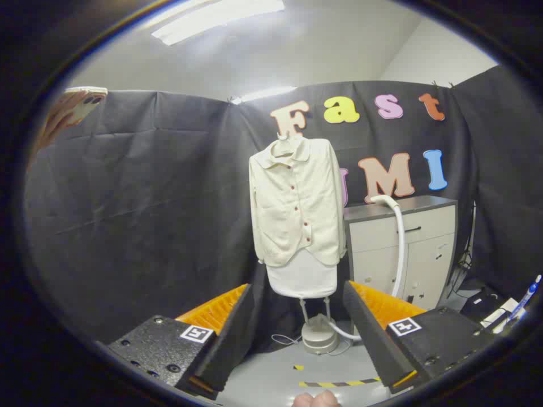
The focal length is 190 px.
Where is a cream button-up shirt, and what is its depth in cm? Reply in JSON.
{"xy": [296, 182], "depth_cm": 78.8}
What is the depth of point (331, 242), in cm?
75.5
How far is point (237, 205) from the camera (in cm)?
101.7
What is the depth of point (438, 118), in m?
0.882
